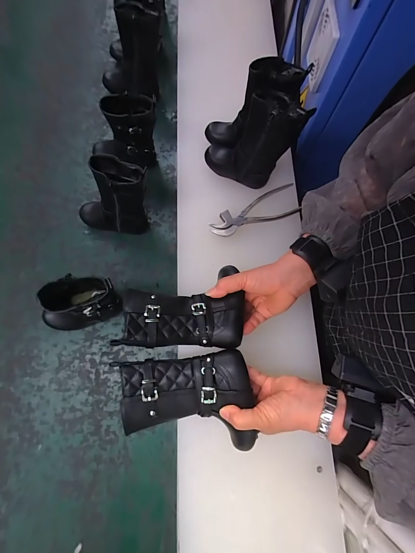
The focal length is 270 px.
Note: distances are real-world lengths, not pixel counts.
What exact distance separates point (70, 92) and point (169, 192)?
0.415 metres

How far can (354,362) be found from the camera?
1.072 ft

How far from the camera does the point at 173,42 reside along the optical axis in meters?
0.717

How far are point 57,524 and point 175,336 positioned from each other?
0.372 m

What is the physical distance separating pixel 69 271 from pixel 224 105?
128.9 centimetres

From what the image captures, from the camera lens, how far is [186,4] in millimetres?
808

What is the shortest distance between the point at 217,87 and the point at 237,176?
1025 millimetres

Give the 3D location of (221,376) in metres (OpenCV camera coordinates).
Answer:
(0.018, 0.131, 0.353)

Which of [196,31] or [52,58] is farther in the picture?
[196,31]

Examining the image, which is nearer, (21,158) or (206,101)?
(21,158)

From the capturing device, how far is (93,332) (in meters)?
0.507

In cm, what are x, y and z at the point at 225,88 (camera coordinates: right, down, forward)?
(8.8, -90.7, 129.9)

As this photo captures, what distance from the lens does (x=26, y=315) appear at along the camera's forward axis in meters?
0.513

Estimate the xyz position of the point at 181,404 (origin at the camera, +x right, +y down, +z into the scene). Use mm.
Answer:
(-34, 163, 345)

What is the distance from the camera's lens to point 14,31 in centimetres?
74.9

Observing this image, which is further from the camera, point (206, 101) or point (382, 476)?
point (206, 101)

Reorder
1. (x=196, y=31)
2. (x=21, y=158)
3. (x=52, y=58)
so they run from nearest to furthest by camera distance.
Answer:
(x=21, y=158) → (x=52, y=58) → (x=196, y=31)

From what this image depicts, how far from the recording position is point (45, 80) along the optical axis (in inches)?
27.67

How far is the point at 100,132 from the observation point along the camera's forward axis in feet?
2.161

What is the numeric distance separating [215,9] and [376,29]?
2.399ft

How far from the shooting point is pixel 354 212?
0.349 meters

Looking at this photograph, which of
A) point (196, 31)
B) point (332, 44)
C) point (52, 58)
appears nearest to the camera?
point (332, 44)

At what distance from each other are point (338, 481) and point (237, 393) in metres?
0.261
